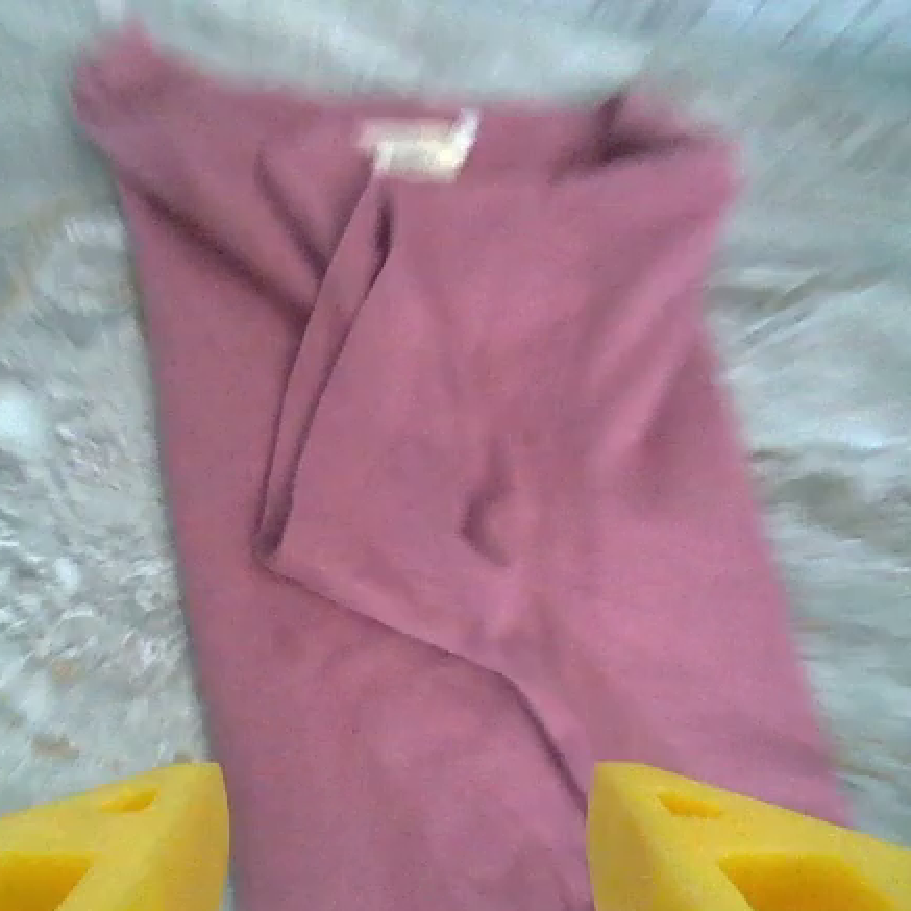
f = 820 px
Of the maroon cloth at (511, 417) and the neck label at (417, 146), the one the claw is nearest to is the maroon cloth.
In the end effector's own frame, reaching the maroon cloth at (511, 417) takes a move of 36 mm right, 24 mm down and 200 mm forward.
